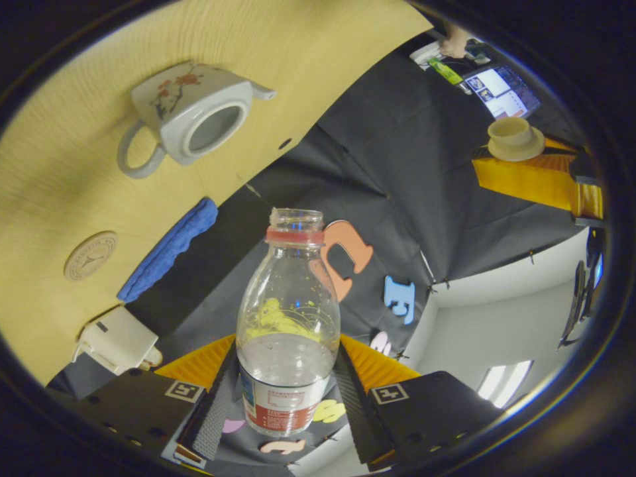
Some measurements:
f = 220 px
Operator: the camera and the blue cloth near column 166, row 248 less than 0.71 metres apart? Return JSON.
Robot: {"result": true}
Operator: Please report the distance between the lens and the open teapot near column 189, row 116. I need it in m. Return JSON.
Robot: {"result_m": 0.090}
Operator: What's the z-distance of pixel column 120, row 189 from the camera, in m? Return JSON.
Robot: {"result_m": 0.166}
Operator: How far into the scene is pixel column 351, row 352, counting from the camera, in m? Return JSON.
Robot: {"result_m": 0.110}
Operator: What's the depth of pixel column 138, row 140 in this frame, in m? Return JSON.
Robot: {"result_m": 0.139}
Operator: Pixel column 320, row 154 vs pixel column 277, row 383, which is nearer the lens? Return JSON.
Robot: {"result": "pixel column 277, row 383"}
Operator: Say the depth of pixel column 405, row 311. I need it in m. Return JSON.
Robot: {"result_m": 1.265}
